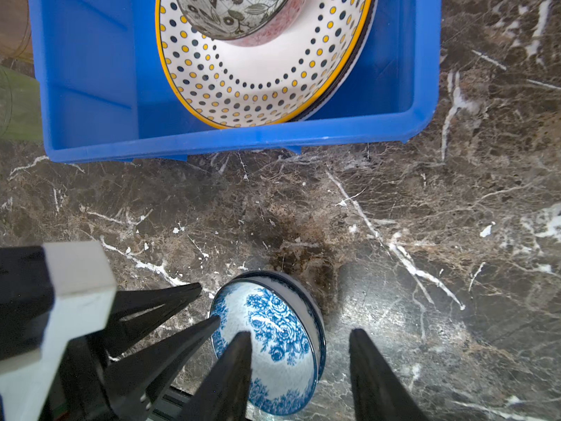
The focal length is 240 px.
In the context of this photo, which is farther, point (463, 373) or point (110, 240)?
point (110, 240)

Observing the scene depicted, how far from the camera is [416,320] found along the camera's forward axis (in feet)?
0.709

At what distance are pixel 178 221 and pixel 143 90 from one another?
17.2cm

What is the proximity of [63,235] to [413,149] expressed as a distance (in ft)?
1.842

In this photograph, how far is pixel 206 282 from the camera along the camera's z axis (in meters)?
0.321

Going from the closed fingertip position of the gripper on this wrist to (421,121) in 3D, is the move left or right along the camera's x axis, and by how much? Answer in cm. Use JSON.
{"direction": "right", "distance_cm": 6.9}

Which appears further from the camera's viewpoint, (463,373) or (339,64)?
(463,373)

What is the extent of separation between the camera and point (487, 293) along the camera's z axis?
19.0 cm

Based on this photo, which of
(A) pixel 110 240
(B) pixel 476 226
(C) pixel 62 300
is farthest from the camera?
(A) pixel 110 240

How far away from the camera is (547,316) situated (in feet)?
0.568

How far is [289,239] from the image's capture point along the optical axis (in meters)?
0.266

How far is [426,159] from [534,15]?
0.404 feet

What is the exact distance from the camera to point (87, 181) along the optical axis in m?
0.408

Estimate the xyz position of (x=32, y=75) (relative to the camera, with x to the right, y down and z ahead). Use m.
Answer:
(-0.425, -0.219, 0.446)

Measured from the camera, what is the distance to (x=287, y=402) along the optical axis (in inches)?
8.13

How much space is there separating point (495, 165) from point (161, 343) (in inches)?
11.26

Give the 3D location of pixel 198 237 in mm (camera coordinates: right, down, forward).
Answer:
(-105, 33, 320)

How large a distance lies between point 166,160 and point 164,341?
0.768ft

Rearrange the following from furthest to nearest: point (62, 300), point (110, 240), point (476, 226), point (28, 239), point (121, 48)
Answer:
point (28, 239), point (110, 240), point (121, 48), point (476, 226), point (62, 300)

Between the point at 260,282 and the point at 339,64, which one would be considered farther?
the point at 260,282

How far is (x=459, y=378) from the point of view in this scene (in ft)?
0.668

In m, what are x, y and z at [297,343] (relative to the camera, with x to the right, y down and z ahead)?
(0.016, 0.115, 0.217)

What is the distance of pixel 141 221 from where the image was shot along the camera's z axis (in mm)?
363

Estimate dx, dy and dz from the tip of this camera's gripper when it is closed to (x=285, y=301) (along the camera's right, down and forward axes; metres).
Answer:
(-0.003, 0.018, 0.094)

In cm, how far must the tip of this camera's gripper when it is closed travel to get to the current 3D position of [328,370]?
20.5

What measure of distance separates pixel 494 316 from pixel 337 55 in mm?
245

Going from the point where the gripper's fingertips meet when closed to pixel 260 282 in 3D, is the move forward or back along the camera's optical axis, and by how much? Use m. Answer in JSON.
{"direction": "forward", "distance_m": 0.113}
